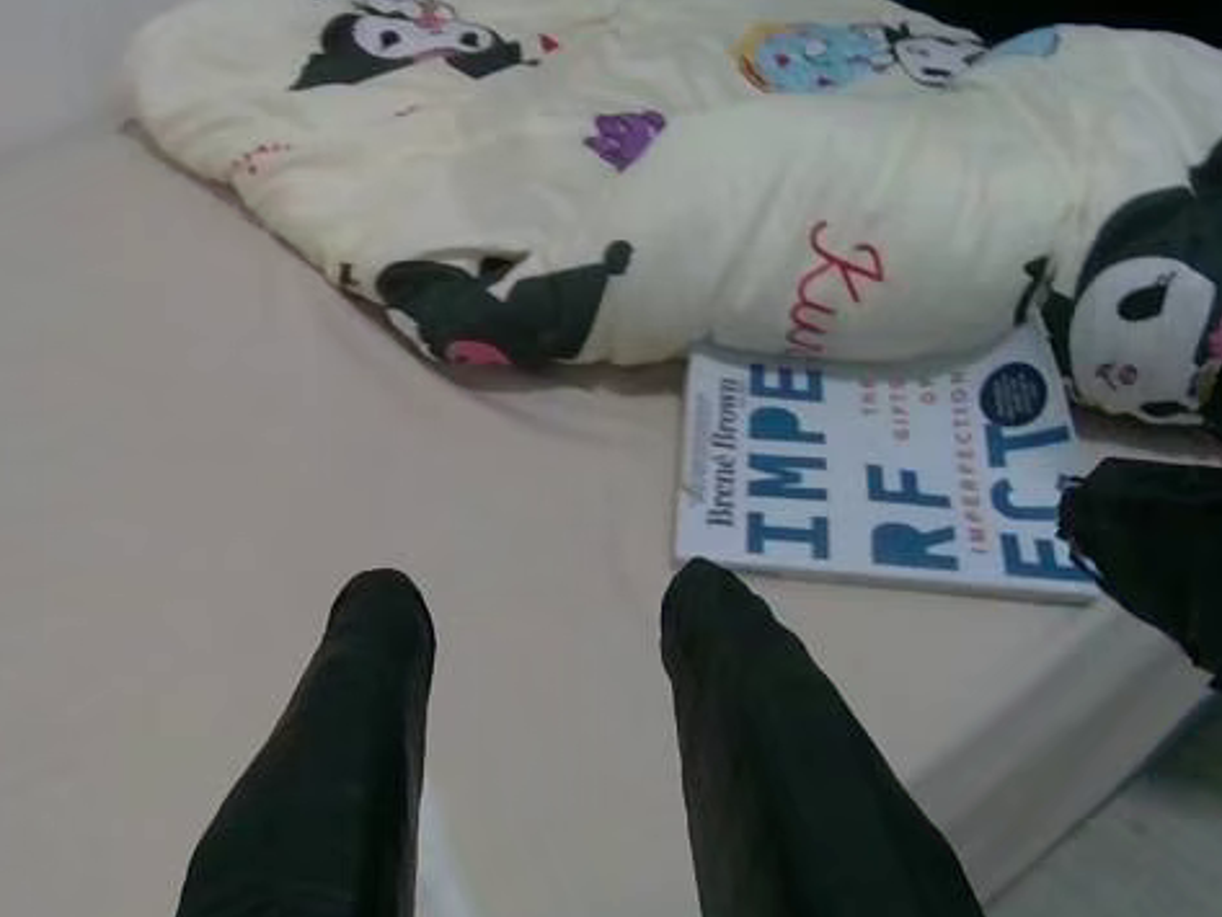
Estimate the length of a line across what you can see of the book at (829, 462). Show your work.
Actual size ≈ 20.0 cm
Endpoints: (683, 462), (1083, 462)
Size in pixels = 1083 - 683 = 400 px
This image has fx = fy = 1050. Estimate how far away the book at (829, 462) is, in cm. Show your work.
Distance from the camera = focal length * actual size / size in pixels = 1050 * 20.0 / 400 = 52.5 cm
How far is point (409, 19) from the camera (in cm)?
92.8
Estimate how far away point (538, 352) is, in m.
0.616
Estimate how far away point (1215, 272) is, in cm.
51.0
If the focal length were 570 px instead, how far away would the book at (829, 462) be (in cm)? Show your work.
Distance from the camera = focal length * actual size / size in pixels = 570 * 20.0 / 400 = 28.5 cm
